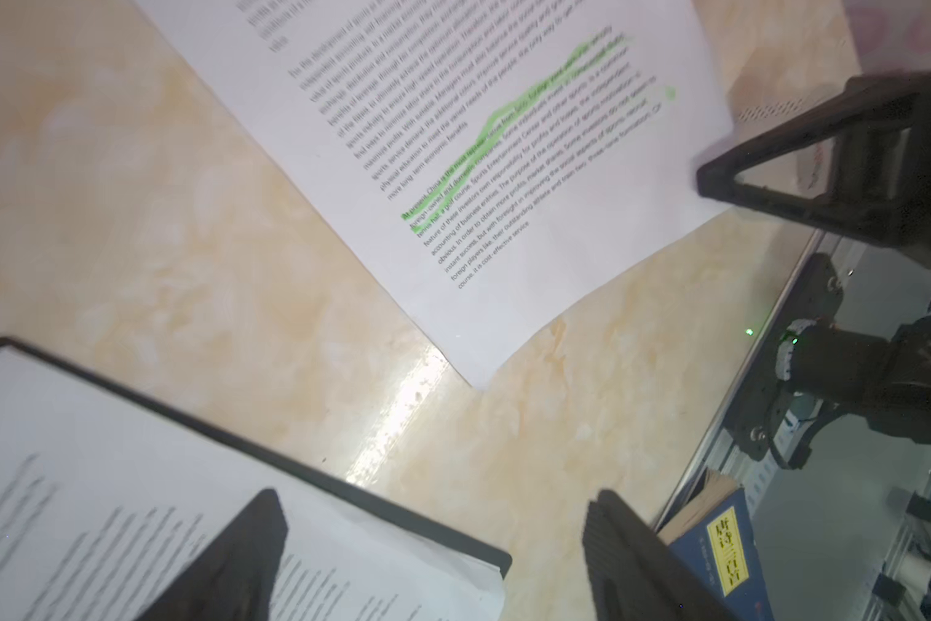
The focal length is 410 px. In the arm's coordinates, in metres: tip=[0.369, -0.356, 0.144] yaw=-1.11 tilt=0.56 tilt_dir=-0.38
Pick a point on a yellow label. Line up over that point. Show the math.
Yellow label: pixel (721, 530)
Going straight down, the gripper lands at: (320, 356)
Error right in the picture ≈ 0.333 m
Error up in the picture ≈ -0.181 m
Picture right, in the arm's axes = (cos(yaw), sin(yaw)) = (cos(-1.11), sin(-1.11)) = (0.445, -0.896)
Picture up, in the arm's axes = (-sin(yaw), cos(yaw)) = (0.896, 0.445)
Move = error right * picture right + error up * picture up = 0.333 * (0.445, -0.896) + (-0.181) * (0.896, 0.445) = (-0.014, -0.379) m
Goal = tip + move = (0.369, -0.356) + (-0.014, -0.379) = (0.355, -0.735) m
Distance to move = sqrt((-0.014)^2 + (-0.379)^2) = 0.379 m
Already lined up (within 0.02 m)? 0.379 >= 0.02, so no
